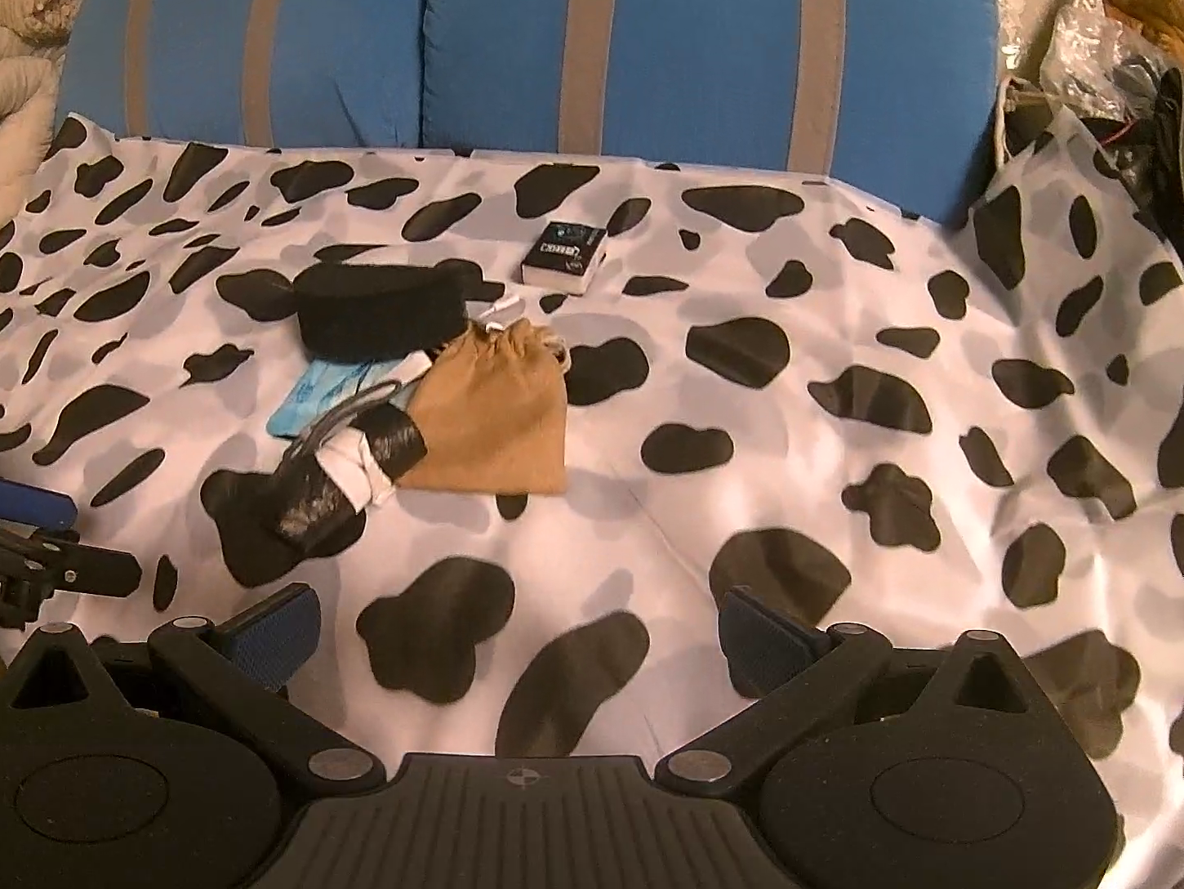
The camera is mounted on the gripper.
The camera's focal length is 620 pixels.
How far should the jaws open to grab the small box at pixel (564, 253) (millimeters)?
~55 mm
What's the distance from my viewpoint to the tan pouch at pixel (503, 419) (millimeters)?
~342 mm
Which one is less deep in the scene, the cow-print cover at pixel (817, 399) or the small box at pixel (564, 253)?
The cow-print cover
